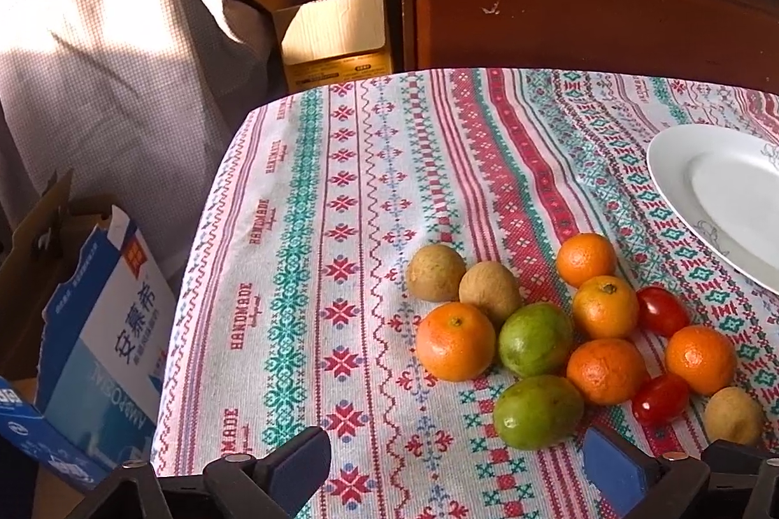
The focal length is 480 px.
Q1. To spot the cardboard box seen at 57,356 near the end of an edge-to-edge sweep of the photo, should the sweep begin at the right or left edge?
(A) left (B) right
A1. B

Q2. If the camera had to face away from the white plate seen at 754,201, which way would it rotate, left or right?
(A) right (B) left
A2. B

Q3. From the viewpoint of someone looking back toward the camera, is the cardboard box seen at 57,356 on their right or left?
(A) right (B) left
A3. A

